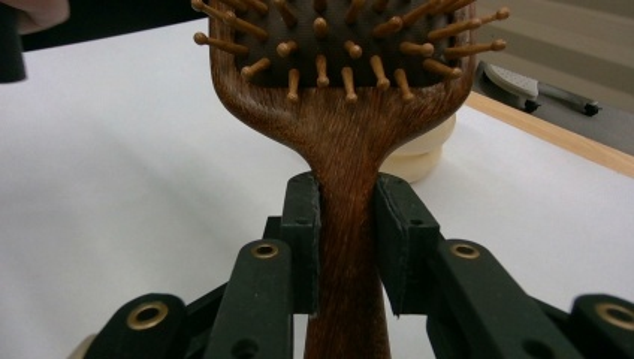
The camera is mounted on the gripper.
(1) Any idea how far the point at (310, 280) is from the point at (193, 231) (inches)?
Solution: 7.3
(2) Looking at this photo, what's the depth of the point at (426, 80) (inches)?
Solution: 3.4
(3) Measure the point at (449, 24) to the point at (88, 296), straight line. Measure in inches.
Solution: 9.1
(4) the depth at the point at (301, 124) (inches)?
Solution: 3.4
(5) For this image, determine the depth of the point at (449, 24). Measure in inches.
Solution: 3.3
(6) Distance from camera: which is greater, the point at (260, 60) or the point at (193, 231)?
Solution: point at (193, 231)
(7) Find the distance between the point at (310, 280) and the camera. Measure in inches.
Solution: 2.8
